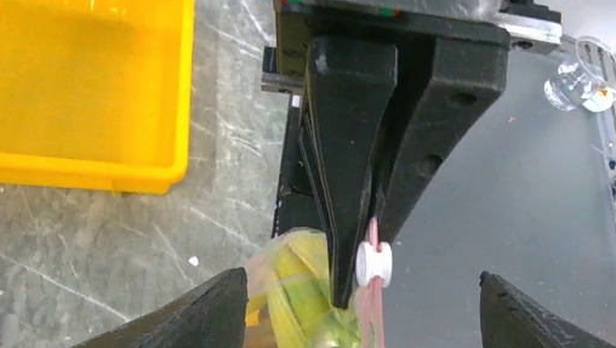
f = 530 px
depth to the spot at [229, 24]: 70 cm
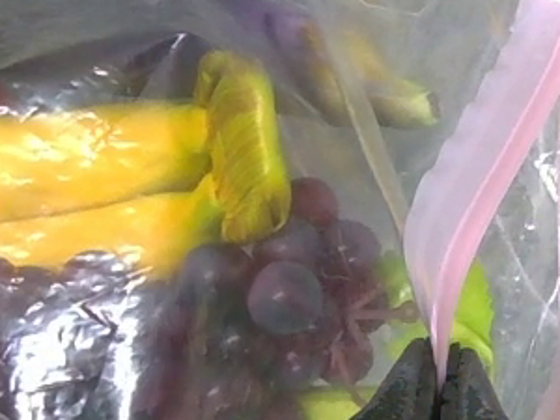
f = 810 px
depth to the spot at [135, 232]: 27 cm
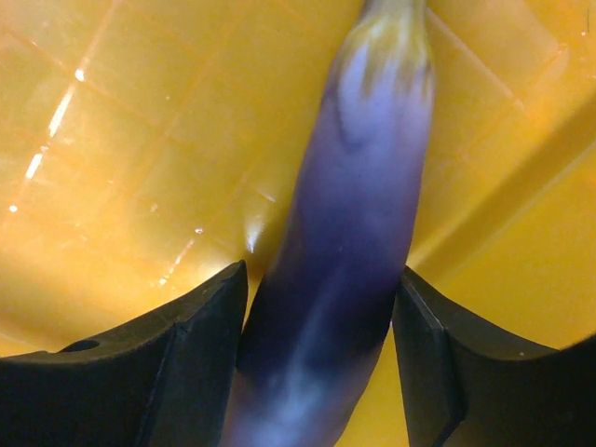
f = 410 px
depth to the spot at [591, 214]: 11 cm
